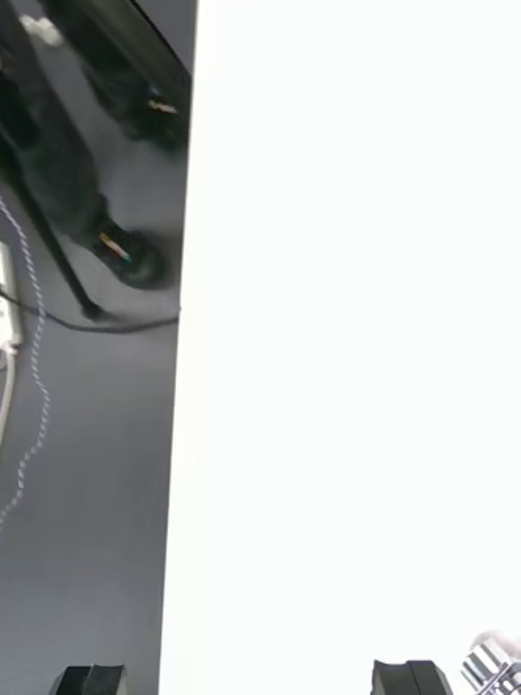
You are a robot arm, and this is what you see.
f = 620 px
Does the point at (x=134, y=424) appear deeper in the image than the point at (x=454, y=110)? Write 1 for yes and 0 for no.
1

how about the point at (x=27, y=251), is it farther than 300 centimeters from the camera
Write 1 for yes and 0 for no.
0

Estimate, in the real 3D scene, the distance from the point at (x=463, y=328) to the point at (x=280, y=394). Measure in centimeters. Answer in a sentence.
The distance of the point at (x=463, y=328) from the point at (x=280, y=394) is about 12.7 centimeters.

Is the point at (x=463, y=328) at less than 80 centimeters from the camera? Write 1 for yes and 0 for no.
1

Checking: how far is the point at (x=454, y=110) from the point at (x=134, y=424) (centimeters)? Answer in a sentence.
distance from the point at (x=454, y=110) to the point at (x=134, y=424) is roughly 110.8 centimeters

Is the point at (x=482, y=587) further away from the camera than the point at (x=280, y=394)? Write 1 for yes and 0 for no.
0

